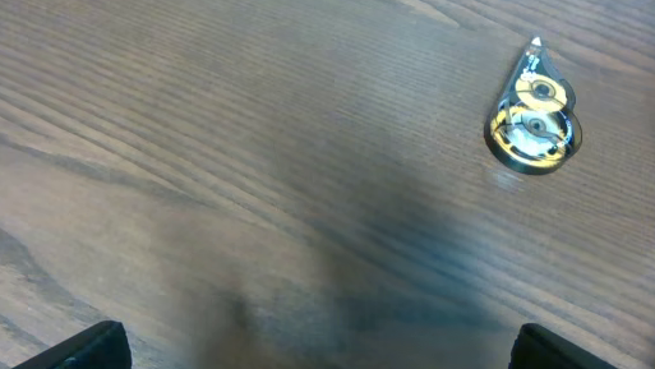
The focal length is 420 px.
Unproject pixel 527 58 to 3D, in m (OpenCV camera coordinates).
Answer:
(0.117, -0.074, 0.247)

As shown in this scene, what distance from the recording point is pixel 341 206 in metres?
0.20

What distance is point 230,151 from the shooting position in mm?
214

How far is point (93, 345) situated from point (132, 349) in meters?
0.10

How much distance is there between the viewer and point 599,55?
0.27 m

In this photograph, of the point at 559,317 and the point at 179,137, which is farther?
the point at 179,137

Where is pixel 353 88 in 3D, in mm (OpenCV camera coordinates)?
(14, -55, 242)

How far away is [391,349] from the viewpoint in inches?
6.77

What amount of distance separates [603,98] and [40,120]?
12.62 inches

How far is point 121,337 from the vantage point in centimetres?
9.2

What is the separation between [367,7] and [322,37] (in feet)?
0.14

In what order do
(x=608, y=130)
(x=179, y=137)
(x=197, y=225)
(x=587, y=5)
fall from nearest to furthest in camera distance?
(x=197, y=225), (x=179, y=137), (x=608, y=130), (x=587, y=5)

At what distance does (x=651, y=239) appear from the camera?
209mm

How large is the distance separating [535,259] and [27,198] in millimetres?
243

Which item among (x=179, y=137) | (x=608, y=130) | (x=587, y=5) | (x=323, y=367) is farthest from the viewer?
(x=587, y=5)

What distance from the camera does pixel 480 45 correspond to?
10.60 inches

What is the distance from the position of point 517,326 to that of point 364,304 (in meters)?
0.07

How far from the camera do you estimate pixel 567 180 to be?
222 millimetres

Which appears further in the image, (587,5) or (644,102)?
(587,5)

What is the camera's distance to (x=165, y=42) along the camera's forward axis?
9.74 inches

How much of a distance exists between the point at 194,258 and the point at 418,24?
0.662ft

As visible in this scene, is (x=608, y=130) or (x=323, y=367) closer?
(x=323, y=367)

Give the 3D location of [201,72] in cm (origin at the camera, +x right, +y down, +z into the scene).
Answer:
(-7.3, -6.4, 23.8)
